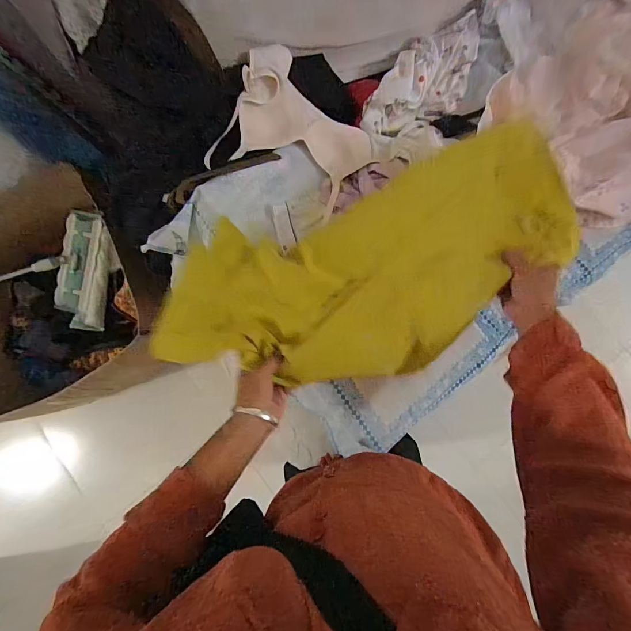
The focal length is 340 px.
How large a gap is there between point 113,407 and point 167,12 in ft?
4.807

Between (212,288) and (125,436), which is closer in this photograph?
(212,288)

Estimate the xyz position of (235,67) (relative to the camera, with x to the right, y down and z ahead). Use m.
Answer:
(-0.147, -0.454, 0.619)

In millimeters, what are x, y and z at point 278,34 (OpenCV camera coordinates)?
(-68, -522, 628)

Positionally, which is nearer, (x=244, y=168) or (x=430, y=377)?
(x=430, y=377)

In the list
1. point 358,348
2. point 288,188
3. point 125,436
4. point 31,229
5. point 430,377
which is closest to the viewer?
point 358,348

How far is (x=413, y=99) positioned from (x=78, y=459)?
185.6 centimetres

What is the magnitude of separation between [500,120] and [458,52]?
0.233 m

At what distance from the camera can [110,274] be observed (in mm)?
1135

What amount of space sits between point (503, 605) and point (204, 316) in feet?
1.354

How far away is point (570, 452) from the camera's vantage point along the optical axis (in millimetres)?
318

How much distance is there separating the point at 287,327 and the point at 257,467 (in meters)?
0.795

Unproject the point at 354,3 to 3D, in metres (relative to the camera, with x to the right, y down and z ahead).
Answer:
(0.074, -0.588, 0.636)

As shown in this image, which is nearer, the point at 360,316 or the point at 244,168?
the point at 360,316

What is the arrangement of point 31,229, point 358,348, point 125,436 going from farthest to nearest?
point 125,436, point 31,229, point 358,348

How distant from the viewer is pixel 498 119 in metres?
0.603

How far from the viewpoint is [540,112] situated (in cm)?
65.2

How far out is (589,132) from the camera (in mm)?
631

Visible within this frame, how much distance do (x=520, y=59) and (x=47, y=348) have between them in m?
1.588

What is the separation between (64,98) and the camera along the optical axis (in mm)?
932

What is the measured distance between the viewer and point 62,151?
101.3 centimetres

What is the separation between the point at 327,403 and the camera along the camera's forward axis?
22.62 inches

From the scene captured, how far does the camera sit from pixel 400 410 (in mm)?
559
